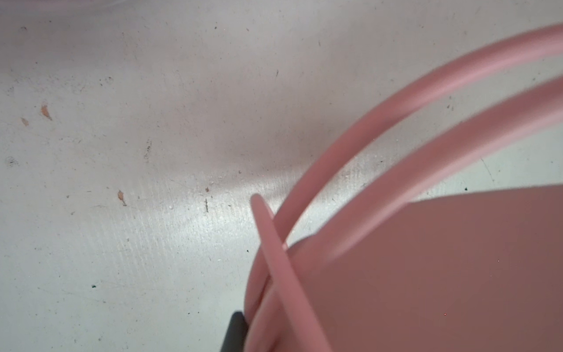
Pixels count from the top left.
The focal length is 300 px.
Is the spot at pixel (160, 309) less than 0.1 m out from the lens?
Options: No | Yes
No
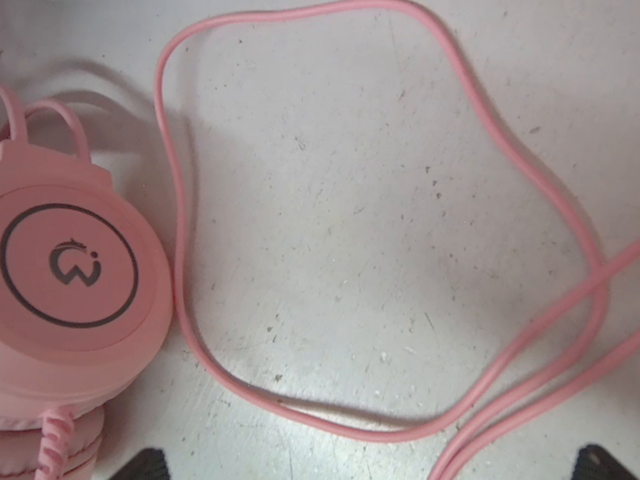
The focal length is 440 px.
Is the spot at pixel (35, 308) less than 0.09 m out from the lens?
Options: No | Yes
No
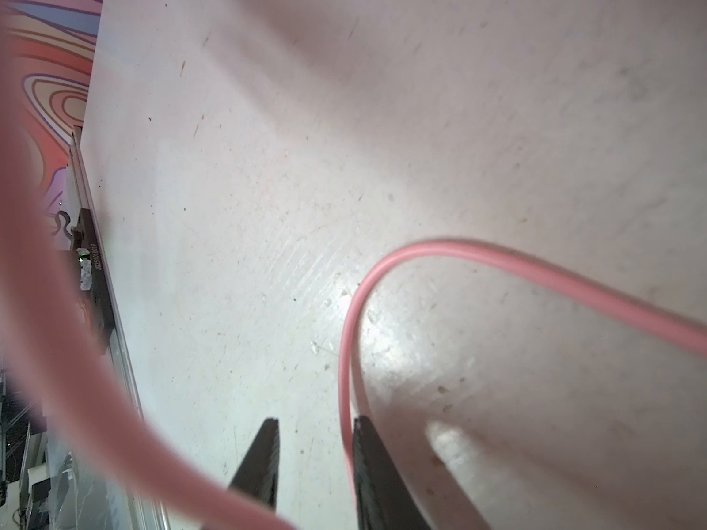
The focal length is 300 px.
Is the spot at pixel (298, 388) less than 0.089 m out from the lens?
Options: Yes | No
No
